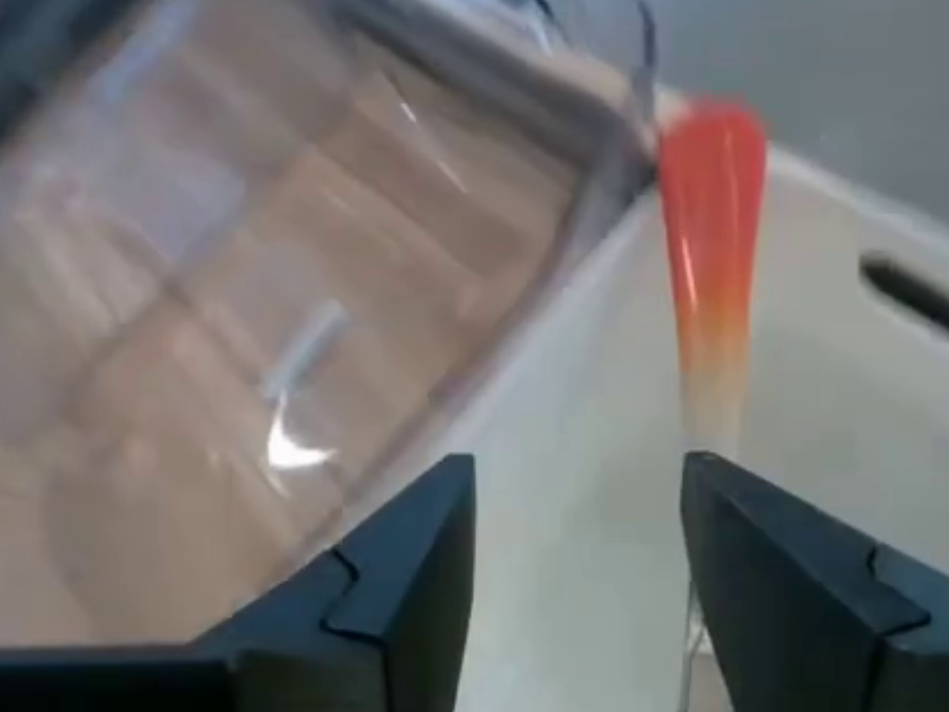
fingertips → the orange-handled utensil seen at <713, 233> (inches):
2.9
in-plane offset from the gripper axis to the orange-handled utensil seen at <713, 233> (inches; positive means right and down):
[1.2, -1.0]
